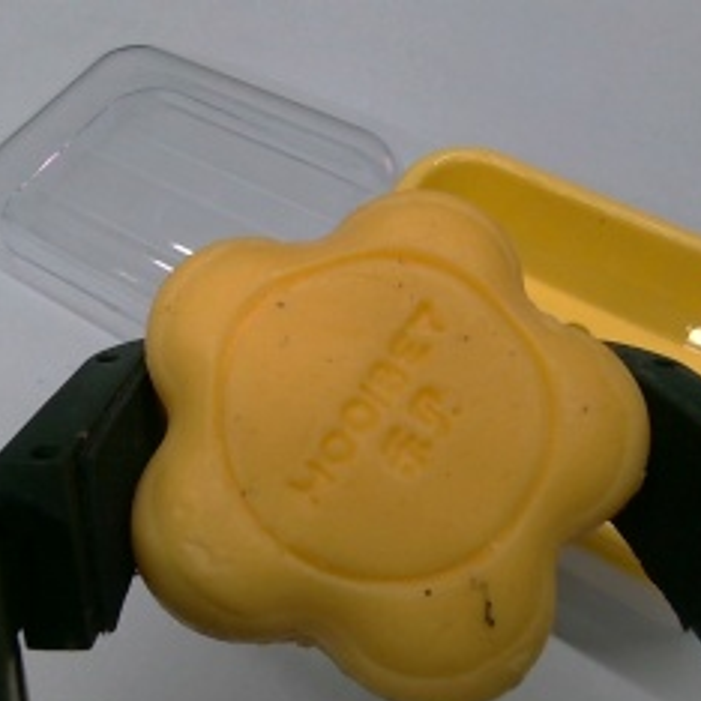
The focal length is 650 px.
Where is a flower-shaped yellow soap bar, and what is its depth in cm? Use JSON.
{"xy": [405, 429], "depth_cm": 6.9}
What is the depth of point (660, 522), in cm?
7.9
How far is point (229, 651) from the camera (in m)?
0.164
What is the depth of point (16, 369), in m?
0.207
